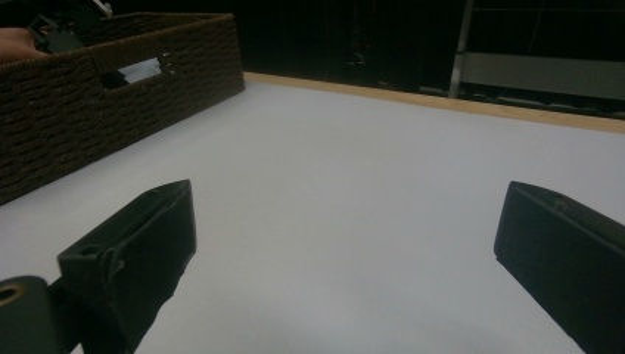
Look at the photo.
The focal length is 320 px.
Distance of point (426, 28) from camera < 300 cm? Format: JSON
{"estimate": true}
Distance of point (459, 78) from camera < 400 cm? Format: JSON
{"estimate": true}
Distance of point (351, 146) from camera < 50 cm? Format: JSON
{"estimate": true}
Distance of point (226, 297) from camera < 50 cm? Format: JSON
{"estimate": true}
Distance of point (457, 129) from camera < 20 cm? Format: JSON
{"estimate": false}
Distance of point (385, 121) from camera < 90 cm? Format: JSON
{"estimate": true}
